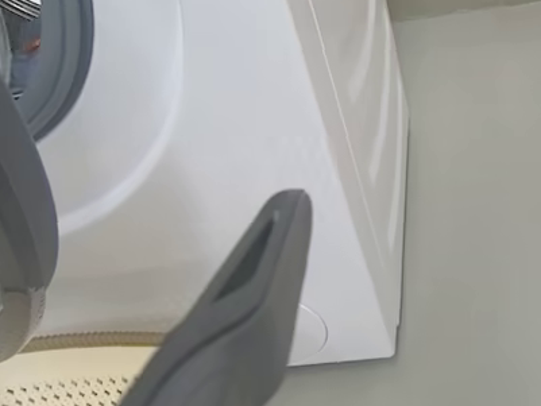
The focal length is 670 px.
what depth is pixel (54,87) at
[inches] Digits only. 18.9
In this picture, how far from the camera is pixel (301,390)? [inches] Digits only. 24.9
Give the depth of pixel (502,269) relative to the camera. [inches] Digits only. 25.6
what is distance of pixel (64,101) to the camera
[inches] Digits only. 19.3
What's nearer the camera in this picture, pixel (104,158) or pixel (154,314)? pixel (104,158)
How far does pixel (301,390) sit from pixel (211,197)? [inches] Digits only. 8.9
